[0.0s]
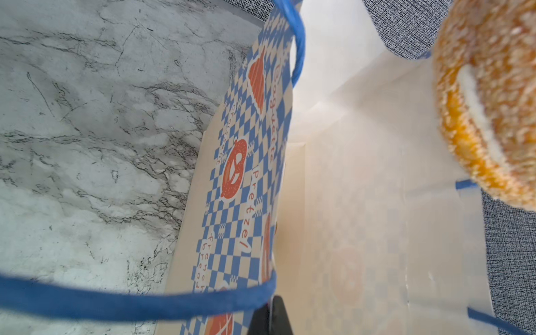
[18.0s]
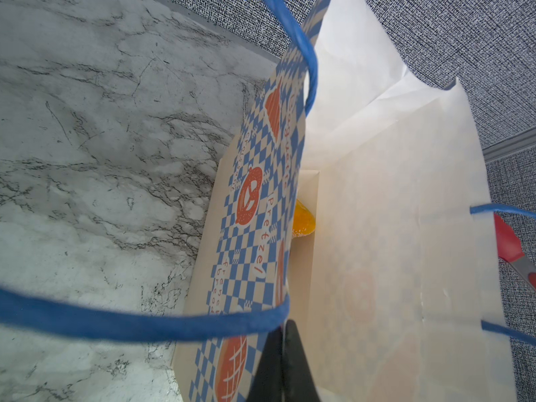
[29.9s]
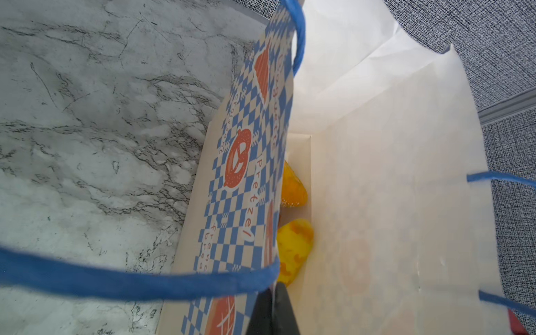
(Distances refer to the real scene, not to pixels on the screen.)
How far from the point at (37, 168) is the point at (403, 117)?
~40 cm
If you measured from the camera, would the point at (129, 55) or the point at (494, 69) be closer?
the point at (129, 55)
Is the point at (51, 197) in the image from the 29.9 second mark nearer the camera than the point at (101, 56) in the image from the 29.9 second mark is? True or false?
true
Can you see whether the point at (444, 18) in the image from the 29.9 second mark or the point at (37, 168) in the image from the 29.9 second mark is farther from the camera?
the point at (444, 18) in the image from the 29.9 second mark
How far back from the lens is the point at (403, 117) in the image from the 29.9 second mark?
~24 cm
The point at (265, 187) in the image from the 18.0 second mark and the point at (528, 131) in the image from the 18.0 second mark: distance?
~99 cm
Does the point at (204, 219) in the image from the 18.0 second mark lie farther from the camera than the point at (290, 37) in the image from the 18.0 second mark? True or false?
true
